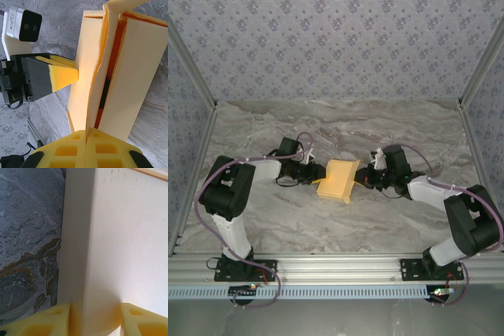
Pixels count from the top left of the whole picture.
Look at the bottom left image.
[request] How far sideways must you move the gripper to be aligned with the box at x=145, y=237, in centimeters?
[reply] Right 2.5cm.
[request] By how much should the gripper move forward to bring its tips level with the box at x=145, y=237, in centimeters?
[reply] 1.5cm.
